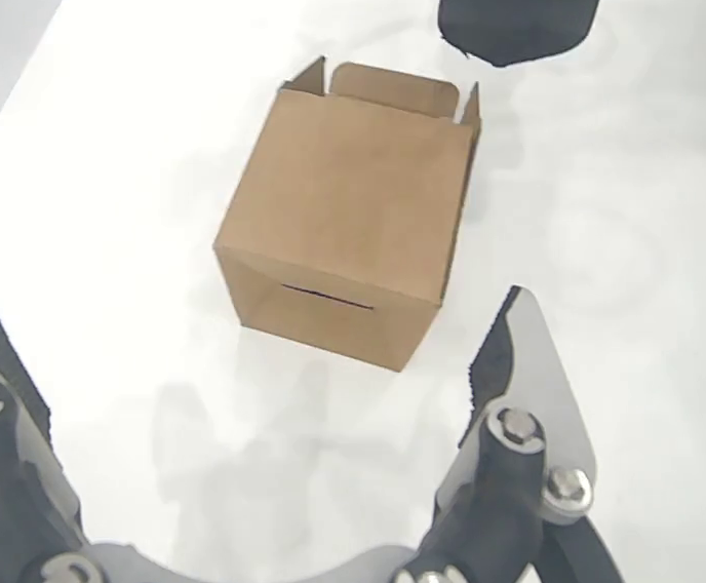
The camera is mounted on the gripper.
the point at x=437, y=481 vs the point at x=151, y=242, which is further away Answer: point at x=151, y=242
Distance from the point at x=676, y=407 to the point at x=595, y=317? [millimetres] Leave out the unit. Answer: 50
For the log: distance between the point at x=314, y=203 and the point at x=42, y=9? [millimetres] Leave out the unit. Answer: 1604
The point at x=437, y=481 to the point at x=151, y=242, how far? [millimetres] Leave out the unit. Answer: 183
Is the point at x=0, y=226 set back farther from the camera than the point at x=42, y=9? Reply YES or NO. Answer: NO
